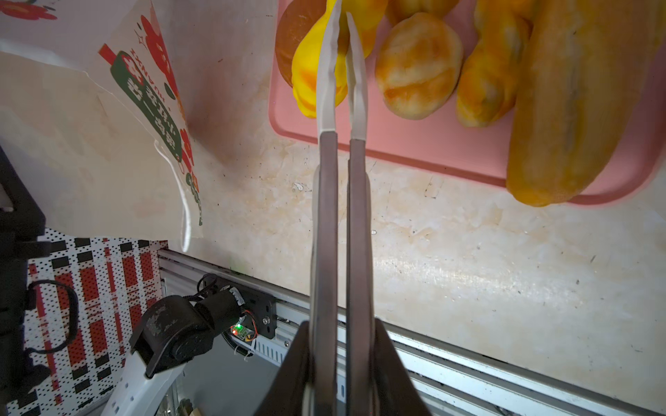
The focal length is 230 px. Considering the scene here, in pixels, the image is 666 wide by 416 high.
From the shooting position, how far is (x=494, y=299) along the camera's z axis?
0.231m

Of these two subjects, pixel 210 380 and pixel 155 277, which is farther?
pixel 155 277

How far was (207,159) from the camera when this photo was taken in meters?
0.446

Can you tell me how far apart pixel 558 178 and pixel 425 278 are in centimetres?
15.1

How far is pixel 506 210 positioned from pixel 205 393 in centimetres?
71.6

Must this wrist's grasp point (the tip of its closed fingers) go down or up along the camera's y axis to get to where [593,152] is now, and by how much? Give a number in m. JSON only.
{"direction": "up", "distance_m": 0.081}

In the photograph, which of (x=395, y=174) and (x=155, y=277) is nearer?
(x=395, y=174)

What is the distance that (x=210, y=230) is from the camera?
0.471 metres

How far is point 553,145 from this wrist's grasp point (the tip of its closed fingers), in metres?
0.180

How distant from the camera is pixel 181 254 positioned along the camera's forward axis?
55.4 centimetres

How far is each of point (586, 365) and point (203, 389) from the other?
0.706m

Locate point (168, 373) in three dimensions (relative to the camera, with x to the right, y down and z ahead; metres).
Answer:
(-0.239, 0.226, 0.330)

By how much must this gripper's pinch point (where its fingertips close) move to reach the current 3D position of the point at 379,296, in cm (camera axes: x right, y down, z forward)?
(5.4, 6.0, 20.1)

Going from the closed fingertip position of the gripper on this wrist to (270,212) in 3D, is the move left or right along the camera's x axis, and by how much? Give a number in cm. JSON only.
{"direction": "left", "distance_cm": 10.6}

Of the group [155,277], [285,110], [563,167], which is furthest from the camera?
[155,277]

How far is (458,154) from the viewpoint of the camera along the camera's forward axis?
0.230 metres

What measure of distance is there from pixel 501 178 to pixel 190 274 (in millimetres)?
600

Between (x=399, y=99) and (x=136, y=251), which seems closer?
(x=399, y=99)

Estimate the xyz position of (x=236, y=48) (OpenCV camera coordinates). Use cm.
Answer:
(-16.0, -23.1, 37.0)

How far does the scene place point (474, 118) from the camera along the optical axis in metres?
0.197

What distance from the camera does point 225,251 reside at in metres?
0.451

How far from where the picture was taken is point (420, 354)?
278 mm

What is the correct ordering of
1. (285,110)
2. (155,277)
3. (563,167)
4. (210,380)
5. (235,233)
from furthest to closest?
(155,277) → (210,380) → (235,233) → (285,110) → (563,167)

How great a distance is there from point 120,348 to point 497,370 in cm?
75.6

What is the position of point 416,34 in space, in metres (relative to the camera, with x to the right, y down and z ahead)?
(0.066, -0.131, 0.193)

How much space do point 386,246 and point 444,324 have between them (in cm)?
10.0

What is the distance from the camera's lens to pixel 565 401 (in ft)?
0.694
